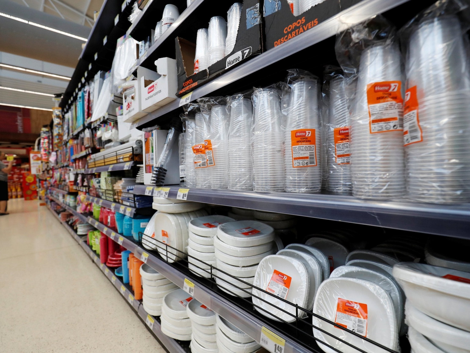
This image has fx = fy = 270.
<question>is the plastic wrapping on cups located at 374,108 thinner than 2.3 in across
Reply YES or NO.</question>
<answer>NO</answer>
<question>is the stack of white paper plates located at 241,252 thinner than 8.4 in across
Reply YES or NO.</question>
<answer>YES</answer>
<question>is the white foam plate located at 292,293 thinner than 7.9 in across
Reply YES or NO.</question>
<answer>YES</answer>
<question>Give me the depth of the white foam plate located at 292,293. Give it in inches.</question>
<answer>25.2 in</answer>
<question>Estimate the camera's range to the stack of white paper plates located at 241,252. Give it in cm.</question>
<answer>73.2 cm</answer>
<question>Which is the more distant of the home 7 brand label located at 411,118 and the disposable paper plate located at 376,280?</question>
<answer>the disposable paper plate</answer>
